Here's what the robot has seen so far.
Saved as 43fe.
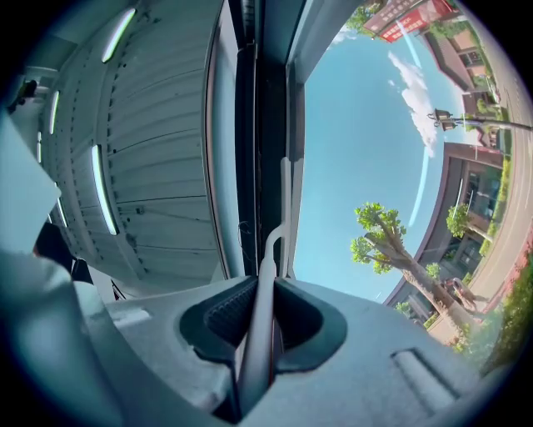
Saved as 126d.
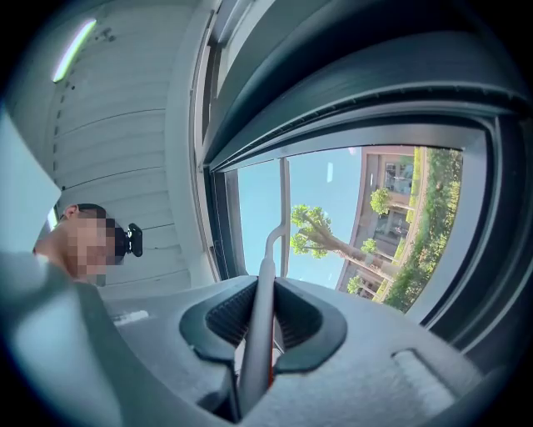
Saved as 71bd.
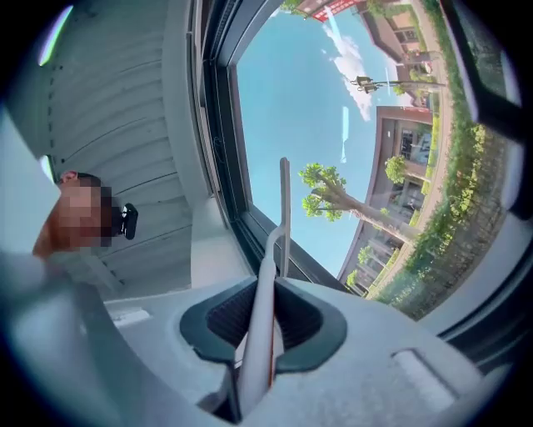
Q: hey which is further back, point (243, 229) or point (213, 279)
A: point (243, 229)
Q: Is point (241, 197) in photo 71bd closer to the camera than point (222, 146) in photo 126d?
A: no
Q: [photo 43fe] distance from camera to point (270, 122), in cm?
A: 19.4 centimeters
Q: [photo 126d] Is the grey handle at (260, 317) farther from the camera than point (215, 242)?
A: no
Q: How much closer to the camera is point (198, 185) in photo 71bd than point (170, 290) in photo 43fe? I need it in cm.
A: 66.0 centimeters
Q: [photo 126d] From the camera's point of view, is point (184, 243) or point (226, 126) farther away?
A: point (184, 243)
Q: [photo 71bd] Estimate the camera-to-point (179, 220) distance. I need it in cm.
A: 142.7 centimeters
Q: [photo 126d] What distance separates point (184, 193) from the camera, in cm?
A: 113.3 centimeters
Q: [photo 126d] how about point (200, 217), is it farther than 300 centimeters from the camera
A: no
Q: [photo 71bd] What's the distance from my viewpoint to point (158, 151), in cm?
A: 102.2 centimeters
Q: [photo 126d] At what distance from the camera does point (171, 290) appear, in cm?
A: 144.4 centimeters
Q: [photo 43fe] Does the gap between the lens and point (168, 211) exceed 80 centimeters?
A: yes
